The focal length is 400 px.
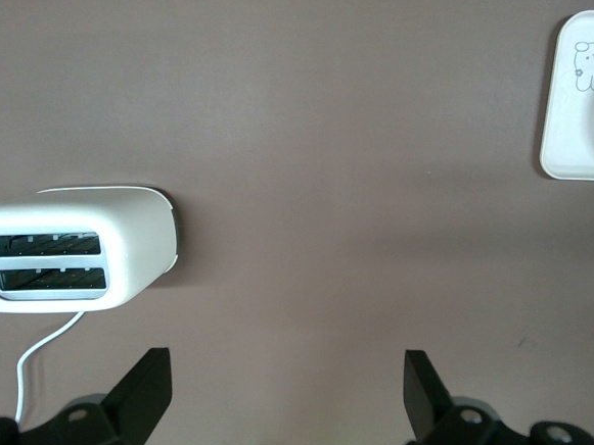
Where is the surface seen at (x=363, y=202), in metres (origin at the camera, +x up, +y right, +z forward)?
(0.029, 0.098, 0.583)

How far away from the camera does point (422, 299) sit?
609 millimetres

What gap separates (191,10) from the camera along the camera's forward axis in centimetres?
54.0

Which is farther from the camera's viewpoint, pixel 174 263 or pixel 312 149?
pixel 174 263

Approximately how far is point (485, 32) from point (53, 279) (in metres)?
0.65

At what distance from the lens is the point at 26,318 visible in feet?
2.15

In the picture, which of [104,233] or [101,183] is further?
[101,183]

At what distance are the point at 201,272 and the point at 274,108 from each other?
0.27 meters

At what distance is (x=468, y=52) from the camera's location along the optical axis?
0.53 m

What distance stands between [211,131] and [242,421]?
1.581 ft

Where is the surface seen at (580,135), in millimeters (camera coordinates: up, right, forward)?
(123, 399, 540)

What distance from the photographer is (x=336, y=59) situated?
0.54 meters

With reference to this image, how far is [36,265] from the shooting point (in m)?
0.48

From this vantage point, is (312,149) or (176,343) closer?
(312,149)

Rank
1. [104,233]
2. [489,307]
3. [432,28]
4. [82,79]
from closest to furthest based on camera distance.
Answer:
[104,233] < [432,28] < [82,79] < [489,307]

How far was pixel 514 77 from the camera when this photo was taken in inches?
20.97

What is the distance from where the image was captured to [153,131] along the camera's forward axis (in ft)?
1.90

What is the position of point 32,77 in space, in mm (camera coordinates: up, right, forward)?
(206, -375, 572)

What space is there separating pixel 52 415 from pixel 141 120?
0.53 metres

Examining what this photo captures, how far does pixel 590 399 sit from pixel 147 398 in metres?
0.77

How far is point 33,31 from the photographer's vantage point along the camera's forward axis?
0.56 m

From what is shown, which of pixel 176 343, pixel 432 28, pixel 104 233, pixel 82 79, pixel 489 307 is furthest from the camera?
pixel 176 343

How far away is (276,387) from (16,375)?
43.8 cm
